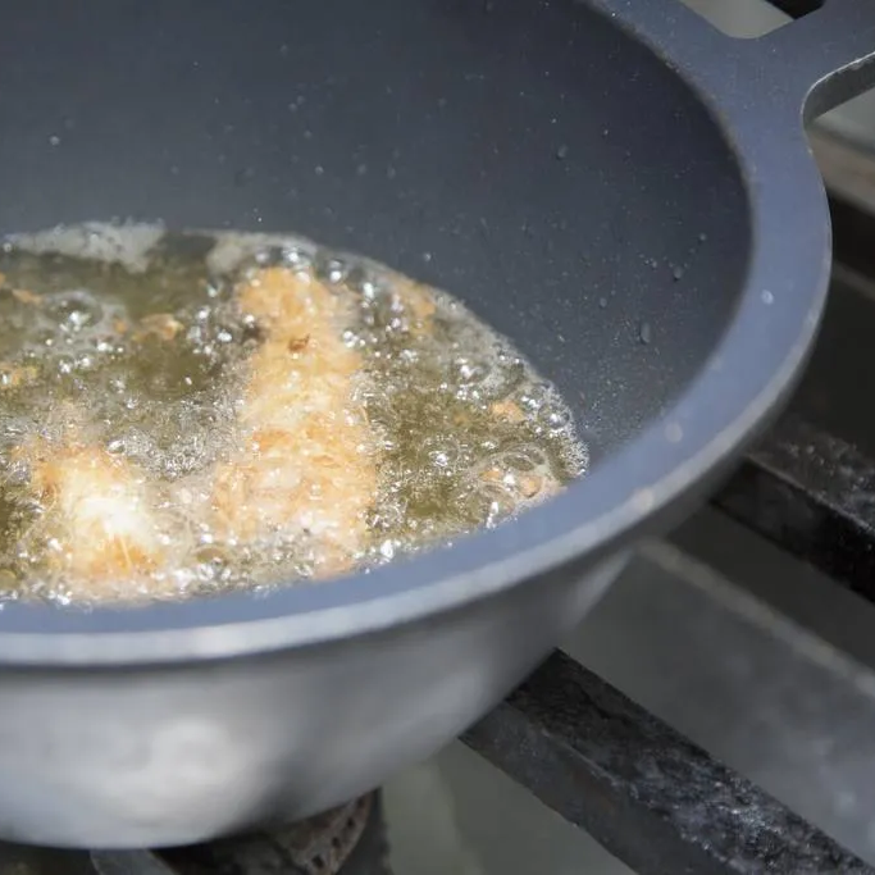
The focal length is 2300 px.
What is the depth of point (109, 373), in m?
0.594
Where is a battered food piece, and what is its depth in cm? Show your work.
Location: (300, 428)
Opposite edges: (292, 270), (313, 575)
Size in the image = sqrt((313 - 292)^2 + (575 - 270)^2) = 306 px
True size ≈ 7.5 cm
Depth = focal length * true size / size in the image = 2300 * 7.5 / 306 = 56.4 cm
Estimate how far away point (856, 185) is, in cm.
62.2
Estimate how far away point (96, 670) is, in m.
0.388
